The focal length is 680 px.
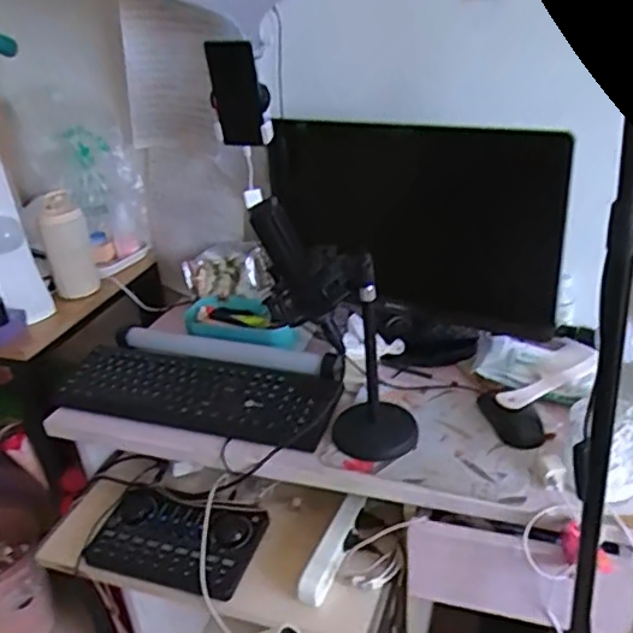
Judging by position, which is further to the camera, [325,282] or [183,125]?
[183,125]

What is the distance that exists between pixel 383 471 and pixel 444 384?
0.208 meters

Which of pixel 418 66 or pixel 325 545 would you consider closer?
pixel 325 545

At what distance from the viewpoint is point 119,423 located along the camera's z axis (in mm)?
983

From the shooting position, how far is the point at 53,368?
148.9cm

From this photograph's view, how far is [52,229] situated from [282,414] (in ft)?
1.734

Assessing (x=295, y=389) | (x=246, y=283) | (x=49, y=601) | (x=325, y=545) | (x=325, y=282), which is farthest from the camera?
(x=49, y=601)

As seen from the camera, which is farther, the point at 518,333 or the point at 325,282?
the point at 518,333

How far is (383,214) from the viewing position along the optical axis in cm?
109.1

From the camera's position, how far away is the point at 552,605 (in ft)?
2.580

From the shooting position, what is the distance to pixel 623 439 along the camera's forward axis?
2.482 feet

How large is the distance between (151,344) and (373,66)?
1.864ft

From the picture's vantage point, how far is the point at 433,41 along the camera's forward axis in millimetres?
1034

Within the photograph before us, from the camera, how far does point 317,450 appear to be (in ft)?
2.974

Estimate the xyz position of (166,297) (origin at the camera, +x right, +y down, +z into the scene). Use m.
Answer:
(-0.305, -0.038, 1.379)

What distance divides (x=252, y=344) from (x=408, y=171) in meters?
0.368

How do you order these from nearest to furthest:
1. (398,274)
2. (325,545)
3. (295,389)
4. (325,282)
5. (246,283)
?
(325,282), (325,545), (295,389), (398,274), (246,283)

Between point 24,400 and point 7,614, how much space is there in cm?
45.4

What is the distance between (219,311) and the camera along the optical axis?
1186mm

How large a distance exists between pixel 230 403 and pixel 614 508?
517 millimetres

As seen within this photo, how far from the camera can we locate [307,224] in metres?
1.122

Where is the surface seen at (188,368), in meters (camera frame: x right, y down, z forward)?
(-0.202, 0.082, 1.066)

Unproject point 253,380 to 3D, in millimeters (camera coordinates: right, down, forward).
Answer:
(-94, 96, 1013)
